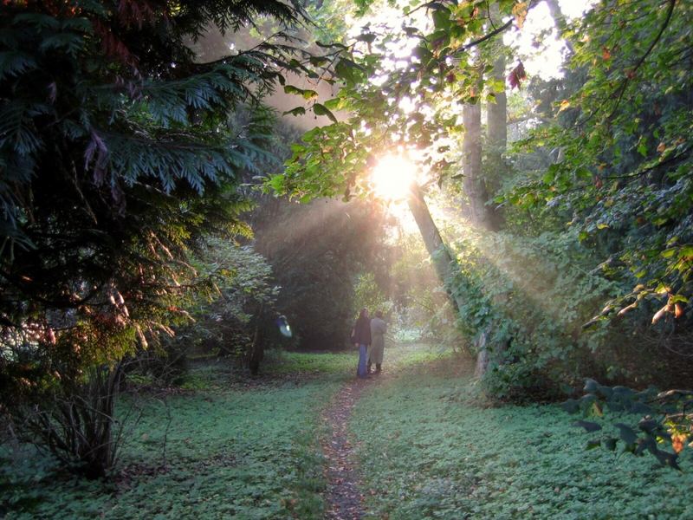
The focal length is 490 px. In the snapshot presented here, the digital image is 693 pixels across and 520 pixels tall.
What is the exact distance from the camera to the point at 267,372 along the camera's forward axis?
15.8m

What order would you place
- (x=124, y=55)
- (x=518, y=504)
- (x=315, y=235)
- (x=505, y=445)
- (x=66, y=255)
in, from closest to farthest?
1. (x=124, y=55)
2. (x=66, y=255)
3. (x=518, y=504)
4. (x=505, y=445)
5. (x=315, y=235)

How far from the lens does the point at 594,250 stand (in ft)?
29.6

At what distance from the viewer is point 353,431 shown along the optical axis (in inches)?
344

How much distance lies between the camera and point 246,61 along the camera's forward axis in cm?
369

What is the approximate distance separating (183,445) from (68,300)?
4190 mm

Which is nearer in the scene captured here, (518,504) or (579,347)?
(518,504)

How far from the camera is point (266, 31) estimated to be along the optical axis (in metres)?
17.0

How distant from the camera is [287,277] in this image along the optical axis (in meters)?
15.5

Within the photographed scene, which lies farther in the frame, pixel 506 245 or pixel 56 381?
pixel 506 245

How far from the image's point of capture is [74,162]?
10.2 feet

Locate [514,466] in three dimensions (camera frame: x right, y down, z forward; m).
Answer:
(1.95, 2.41, 5.77)

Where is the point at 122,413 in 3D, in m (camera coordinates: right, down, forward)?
(-3.77, 2.59, 8.33)

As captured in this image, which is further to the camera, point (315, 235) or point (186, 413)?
point (315, 235)

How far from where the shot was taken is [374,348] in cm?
1506

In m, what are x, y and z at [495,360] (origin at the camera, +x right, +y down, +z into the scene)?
(2.80, 1.88, 9.29)

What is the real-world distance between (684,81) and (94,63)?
6.19m

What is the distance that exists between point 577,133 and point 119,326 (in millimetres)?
5418

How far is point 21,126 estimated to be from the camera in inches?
100

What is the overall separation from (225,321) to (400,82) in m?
11.5

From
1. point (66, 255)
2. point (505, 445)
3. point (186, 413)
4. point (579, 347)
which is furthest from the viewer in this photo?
point (186, 413)

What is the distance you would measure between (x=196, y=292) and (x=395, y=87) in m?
2.67

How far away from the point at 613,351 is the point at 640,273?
161 inches
